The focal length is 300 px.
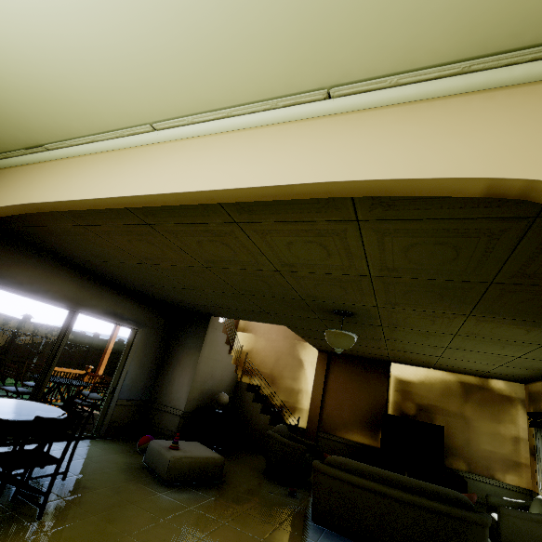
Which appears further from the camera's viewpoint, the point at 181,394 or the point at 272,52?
the point at 181,394

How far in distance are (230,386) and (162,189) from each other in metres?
7.34

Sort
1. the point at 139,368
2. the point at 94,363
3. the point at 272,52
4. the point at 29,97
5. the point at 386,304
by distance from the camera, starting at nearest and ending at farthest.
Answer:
the point at 272,52
the point at 29,97
the point at 386,304
the point at 139,368
the point at 94,363

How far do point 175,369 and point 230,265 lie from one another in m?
4.40

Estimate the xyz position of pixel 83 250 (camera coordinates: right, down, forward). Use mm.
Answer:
(-2629, -280, 4270)

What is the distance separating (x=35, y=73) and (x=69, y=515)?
12.6 feet

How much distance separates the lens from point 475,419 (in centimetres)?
673

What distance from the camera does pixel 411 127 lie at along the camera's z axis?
3.67 feet

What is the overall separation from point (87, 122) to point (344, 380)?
26.6 feet

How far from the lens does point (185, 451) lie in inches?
182

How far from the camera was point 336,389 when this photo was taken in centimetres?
814

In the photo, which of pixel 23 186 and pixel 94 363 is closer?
pixel 23 186

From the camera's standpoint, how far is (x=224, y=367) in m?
7.68

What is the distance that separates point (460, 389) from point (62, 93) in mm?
8796

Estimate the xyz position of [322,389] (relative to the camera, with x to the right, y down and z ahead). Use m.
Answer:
(1.45, 3.32, 8.24)

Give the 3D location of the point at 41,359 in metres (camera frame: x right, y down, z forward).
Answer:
(-9.57, 3.71, 12.69)

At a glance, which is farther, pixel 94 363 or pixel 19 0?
pixel 94 363

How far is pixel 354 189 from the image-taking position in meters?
1.16

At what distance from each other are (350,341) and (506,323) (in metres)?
1.81

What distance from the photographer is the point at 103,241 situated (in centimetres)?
370

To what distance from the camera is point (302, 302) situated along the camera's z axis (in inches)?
170

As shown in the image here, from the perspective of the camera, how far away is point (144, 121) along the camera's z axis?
1.68 metres

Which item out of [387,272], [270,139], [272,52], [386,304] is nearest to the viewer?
[272,52]
